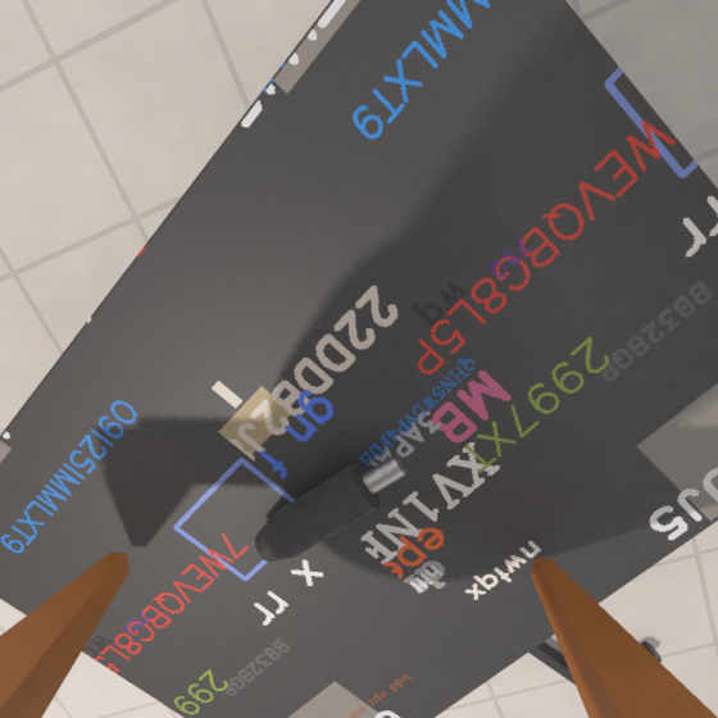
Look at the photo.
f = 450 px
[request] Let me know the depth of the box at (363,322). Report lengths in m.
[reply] 0.104
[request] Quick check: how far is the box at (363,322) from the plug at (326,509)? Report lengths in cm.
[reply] 4.5
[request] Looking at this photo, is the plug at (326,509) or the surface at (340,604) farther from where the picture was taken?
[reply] surface at (340,604)
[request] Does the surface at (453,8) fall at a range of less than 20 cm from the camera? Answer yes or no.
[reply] Yes.
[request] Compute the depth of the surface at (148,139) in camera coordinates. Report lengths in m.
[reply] 0.138
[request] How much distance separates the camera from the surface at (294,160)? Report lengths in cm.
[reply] 9.5
